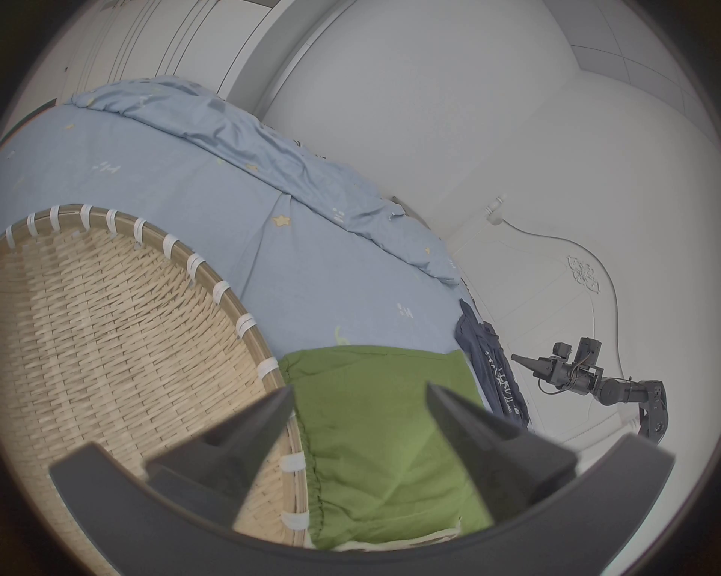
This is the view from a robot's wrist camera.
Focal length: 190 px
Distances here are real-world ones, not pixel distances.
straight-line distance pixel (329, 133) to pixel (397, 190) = 68.2 cm.
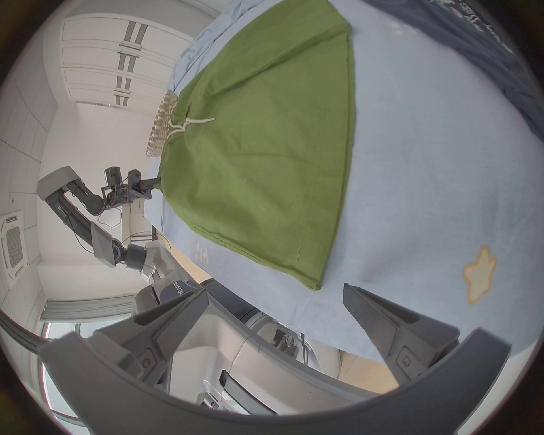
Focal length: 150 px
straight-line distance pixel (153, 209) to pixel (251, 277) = 74.5 cm.
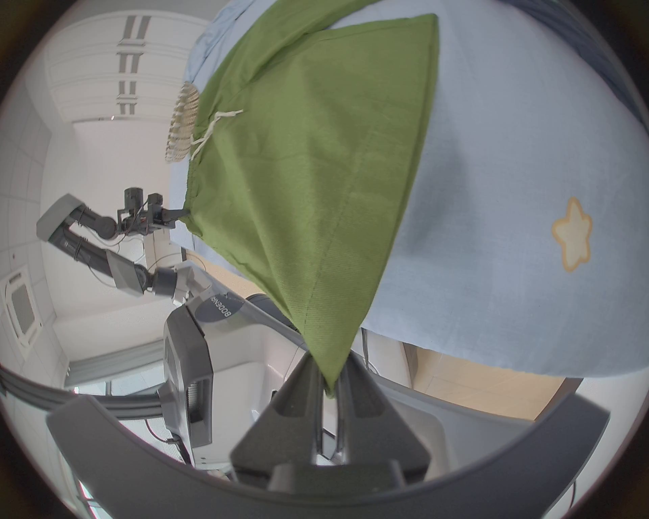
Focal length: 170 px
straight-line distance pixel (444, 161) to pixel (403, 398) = 16.8 cm.
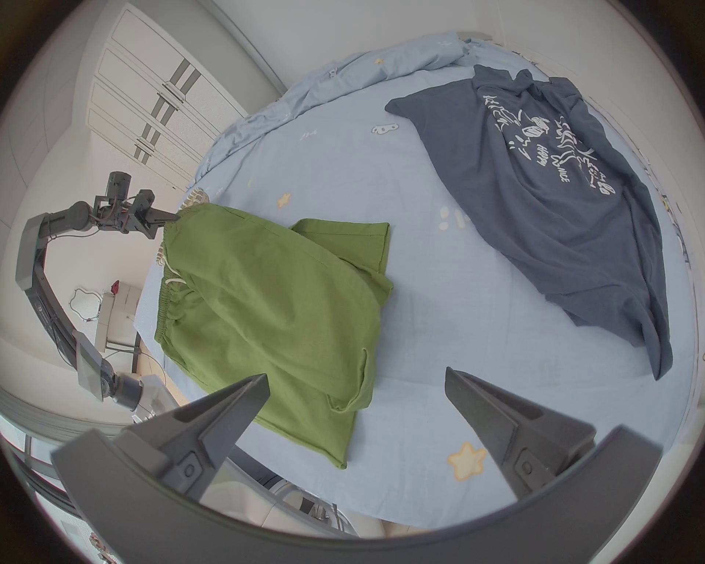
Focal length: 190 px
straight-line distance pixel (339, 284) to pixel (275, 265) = 9.5 cm.
